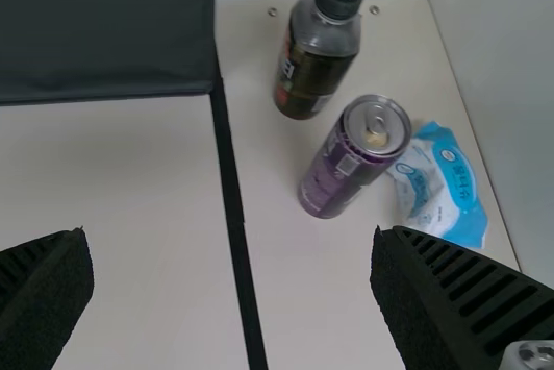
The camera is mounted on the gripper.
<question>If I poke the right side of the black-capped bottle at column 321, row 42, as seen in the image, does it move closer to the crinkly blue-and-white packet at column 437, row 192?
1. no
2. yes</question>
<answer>1.</answer>
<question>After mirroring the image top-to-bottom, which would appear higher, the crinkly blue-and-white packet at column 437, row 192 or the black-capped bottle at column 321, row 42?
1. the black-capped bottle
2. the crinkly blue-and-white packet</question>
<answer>2.</answer>
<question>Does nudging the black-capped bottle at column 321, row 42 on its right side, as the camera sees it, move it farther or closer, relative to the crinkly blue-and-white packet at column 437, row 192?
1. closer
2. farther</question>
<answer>2.</answer>
